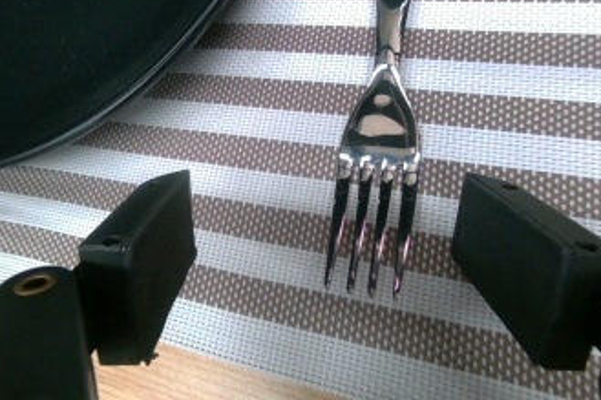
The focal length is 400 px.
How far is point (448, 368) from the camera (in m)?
0.10
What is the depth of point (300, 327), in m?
0.12
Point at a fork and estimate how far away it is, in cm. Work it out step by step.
Position in the image: (380, 156)
Edge pixels: (348, 123), (419, 131)
Apparent size = √((419 − 348)² + (131 − 123)²) = 71 px
Real size ≈ 2.0 cm
Distance = focal length × real size ÷ apparent size = 400 × 2.0 ÷ 71 = 11.3 cm
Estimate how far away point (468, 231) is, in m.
0.09
